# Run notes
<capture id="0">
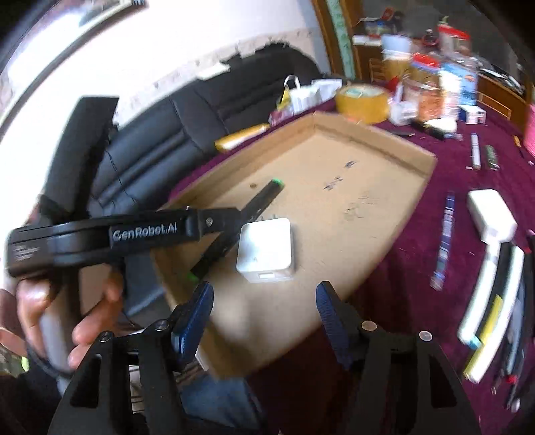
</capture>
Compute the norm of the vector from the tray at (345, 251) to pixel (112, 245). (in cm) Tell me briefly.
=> About 17.2 centimeters.
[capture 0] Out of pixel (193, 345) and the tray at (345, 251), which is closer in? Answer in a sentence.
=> Pixel (193, 345) is the nearer one.
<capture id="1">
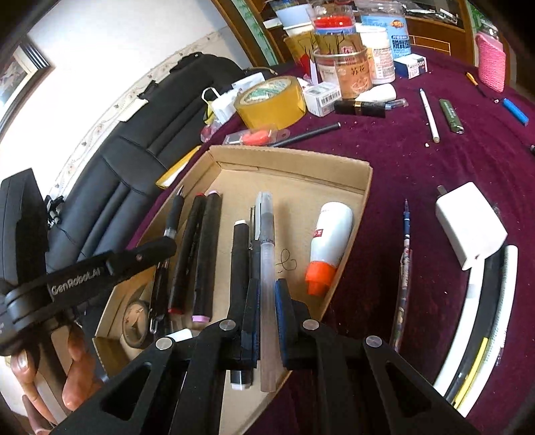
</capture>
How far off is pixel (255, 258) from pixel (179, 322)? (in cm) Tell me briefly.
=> approx 11.1 centimeters
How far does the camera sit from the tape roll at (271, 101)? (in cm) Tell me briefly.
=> Maybe 24.0 centimeters.
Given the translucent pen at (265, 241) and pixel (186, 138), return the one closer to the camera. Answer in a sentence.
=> The translucent pen at (265, 241) is nearer.
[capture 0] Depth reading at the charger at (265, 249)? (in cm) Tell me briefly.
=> 16.6 centimeters.
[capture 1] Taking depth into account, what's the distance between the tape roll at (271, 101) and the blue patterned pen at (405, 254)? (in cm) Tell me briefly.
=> Approximately 24.5 centimeters.
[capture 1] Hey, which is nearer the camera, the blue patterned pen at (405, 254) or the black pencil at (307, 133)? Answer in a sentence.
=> It looks like the blue patterned pen is nearer.
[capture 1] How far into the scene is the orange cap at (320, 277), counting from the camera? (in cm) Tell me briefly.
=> Approximately 13.3 centimeters.
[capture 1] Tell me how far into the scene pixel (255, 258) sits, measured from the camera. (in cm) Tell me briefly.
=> Looks like 14.1 centimeters.
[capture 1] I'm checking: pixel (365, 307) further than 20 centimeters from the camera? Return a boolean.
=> false
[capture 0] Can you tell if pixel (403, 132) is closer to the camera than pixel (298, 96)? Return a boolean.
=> true
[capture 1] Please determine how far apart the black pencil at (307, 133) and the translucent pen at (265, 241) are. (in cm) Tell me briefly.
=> Approximately 16.7 centimeters.
